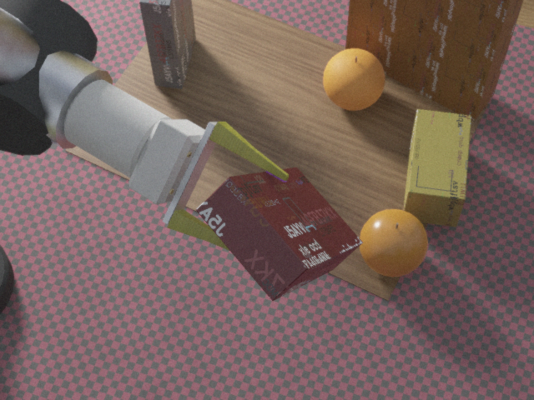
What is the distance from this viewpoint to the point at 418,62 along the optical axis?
4.080 ft

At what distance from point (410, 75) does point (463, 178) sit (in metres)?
0.194

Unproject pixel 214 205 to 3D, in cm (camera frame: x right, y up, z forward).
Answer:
(-3.8, -0.4, 70.9)

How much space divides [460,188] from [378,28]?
0.245 m

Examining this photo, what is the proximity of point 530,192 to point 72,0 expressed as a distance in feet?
2.248

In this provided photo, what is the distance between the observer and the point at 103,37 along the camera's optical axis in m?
1.350

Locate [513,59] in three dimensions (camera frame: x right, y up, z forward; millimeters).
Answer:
(334, 190, 1321)

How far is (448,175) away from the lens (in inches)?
45.22

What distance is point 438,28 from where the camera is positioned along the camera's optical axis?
46.14 inches

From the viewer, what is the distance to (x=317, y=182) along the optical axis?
122.5 centimetres

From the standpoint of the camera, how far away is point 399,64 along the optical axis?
4.174 ft

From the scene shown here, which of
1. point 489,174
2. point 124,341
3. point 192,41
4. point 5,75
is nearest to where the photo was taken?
point 5,75

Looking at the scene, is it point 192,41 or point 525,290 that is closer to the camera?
point 525,290

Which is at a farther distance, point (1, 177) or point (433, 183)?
point (1, 177)

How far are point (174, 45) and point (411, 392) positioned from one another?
1.679ft

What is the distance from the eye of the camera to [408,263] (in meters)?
1.110

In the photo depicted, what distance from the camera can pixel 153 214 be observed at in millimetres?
1208

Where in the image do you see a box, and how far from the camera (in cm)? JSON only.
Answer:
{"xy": [279, 229], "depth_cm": 70.3}
